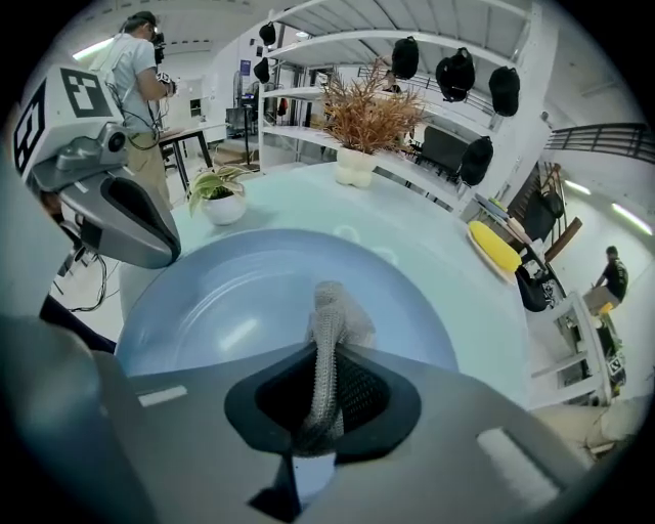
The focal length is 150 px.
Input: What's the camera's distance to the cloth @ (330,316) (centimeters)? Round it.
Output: 11 centimeters.
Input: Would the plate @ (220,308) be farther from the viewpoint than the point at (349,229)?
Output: No.
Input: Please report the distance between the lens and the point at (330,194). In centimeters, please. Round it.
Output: 29 centimeters.
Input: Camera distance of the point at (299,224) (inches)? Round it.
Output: 8 inches.
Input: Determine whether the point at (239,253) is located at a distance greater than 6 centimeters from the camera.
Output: Yes.
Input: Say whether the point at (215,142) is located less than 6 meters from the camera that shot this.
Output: Yes.
